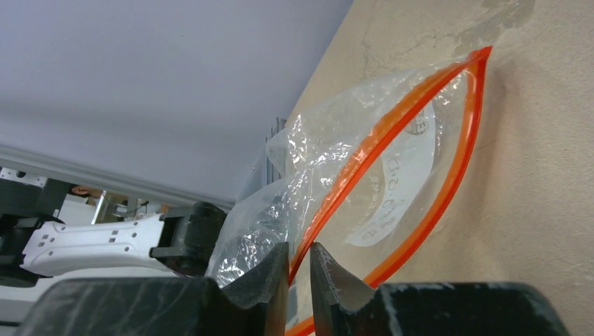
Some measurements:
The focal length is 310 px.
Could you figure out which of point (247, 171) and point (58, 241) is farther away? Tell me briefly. It would be point (247, 171).
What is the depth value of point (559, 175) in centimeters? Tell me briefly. The camera is 14.7 centimeters from point (559, 175).
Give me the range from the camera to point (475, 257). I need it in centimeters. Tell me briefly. The camera is 17.3 centimeters from point (475, 257).
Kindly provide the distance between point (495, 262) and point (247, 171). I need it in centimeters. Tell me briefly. I get 61.1 centimeters.
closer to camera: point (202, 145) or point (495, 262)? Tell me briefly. Point (495, 262).
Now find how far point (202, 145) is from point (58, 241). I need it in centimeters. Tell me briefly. Around 32.3 centimeters.
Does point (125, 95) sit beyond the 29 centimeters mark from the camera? yep
